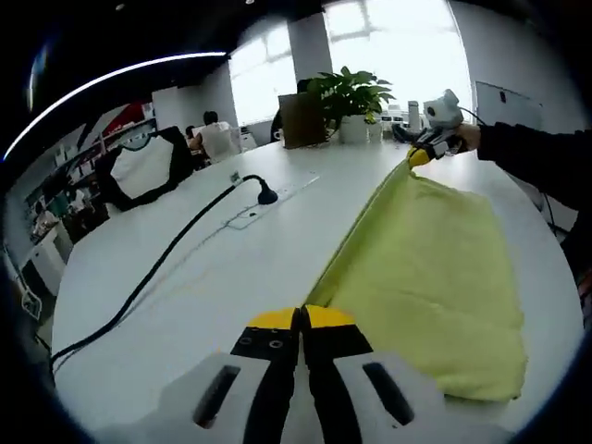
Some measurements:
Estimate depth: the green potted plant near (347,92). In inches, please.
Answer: 26.9 inches.
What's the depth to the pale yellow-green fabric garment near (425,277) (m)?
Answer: 0.148 metres.
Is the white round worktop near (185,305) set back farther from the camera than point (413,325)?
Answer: Yes.
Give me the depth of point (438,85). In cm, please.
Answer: 138.6 centimetres.
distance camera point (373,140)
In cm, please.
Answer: 79.0 centimetres.
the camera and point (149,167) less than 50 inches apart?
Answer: Yes.
